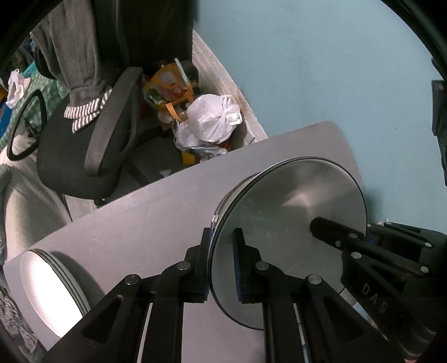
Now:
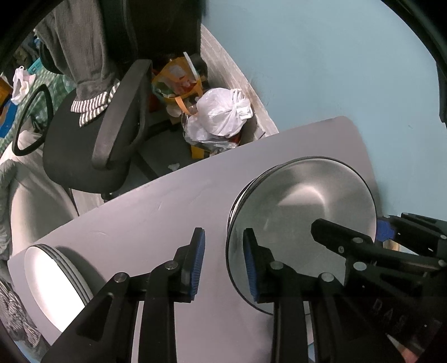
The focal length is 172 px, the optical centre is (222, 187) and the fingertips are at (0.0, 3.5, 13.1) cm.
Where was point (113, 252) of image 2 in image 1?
[106, 256]
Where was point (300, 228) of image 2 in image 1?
[289, 230]
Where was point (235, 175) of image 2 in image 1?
[223, 180]
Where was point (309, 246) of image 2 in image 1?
[296, 249]
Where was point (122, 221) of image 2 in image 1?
[115, 225]
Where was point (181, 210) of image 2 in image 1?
[171, 214]
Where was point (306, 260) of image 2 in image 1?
[293, 262]
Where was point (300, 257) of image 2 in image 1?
[287, 258]
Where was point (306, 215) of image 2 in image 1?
[296, 217]
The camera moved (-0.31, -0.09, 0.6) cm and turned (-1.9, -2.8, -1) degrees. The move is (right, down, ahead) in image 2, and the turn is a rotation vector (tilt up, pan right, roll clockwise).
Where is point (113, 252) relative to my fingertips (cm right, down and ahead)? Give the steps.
Match in image 1: (106, 256)
Lens distortion: too large to triangulate
Depth by eye ≈ 18.0 cm
Right of the camera ≈ -14.2 cm
Down from the camera ≈ 8.4 cm
Offset = (right, down, depth) − fingertips = (-14.2, 8.4, 18.0) − (0.0, 3.5, 13.1) = (-14.2, 4.9, 4.9) cm
Would closing now pinch that exact spot? no
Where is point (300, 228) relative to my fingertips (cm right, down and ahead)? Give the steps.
Match in image 1: (289, 230)
Lens distortion: small
Corrected for the turn = (289, 230) rotated by (1.9, 2.8, 1) degrees = (298, 226)
Parallax in x = 298 − 300 = -2 px, too small to triangulate
Depth by eye ≈ 14.2 cm
Right of the camera ≈ 7.1 cm
Down from the camera ≈ 3.7 cm
Offset = (right, down, depth) − fingertips = (7.1, 3.7, 14.2) − (0.0, 3.5, 13.1) = (7.1, 0.2, 1.1) cm
Would closing now pinch that exact spot? no
